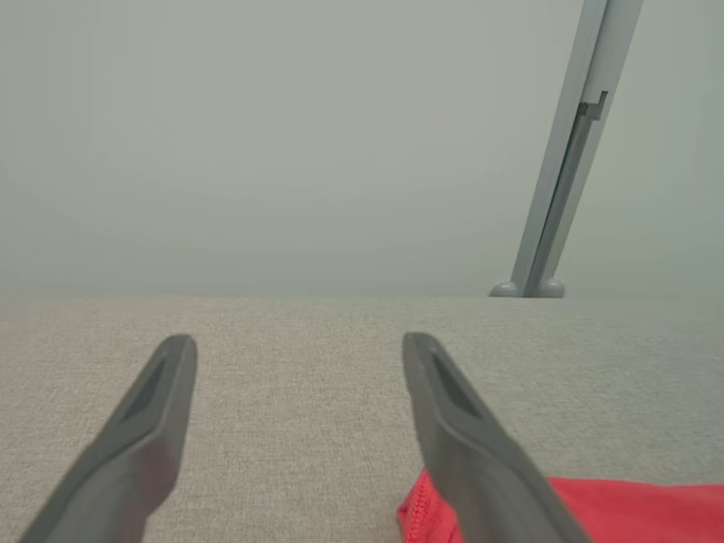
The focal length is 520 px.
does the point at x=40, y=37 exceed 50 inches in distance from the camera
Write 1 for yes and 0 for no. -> 0
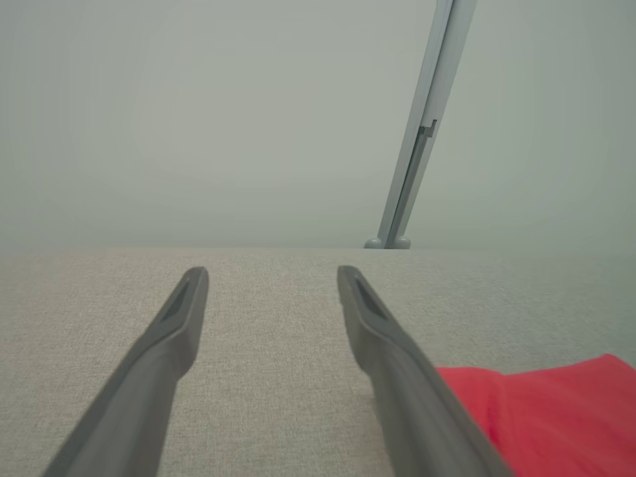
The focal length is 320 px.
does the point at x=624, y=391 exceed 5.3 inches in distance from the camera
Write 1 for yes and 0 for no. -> 1
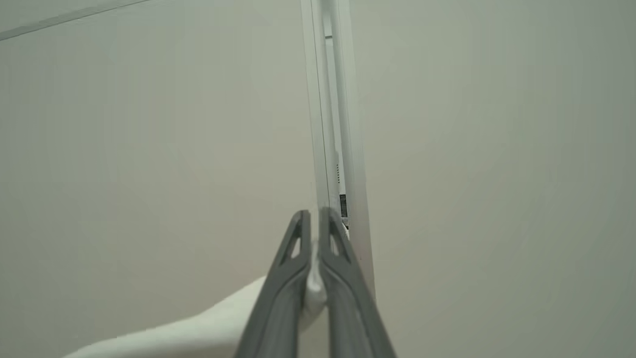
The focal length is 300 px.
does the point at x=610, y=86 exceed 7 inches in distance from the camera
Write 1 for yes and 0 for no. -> 1
